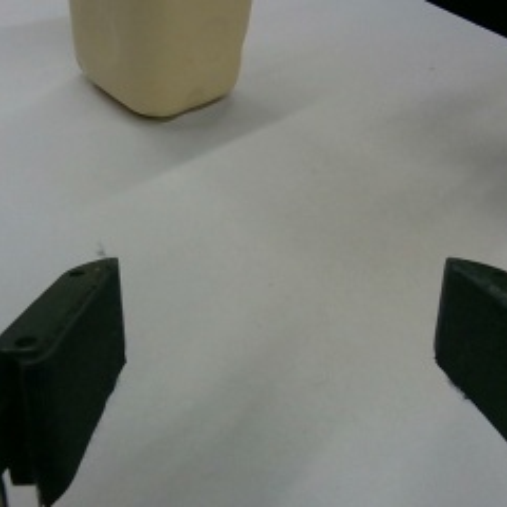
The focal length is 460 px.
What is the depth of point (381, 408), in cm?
17.7
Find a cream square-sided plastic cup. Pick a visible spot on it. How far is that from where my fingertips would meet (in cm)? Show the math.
Where the fingertips would meet: pixel (282, 284), depth ≈ 11.4 cm
Cream square-sided plastic cup: pixel (157, 47), depth ≈ 23.5 cm
Forward = object depth − fingertip depth = 23.5 − 11.4 = 12.1 cm
Right of the fingertips ≈ -5.4 cm
Down from the fingertips ≈ -11.4 cm
Distance = √(forward² + right² + down²) = √(12.1² + (-5.4)² + (-11.4)²) = 17.5 cm
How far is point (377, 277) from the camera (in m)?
0.223
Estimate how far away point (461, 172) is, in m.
0.301
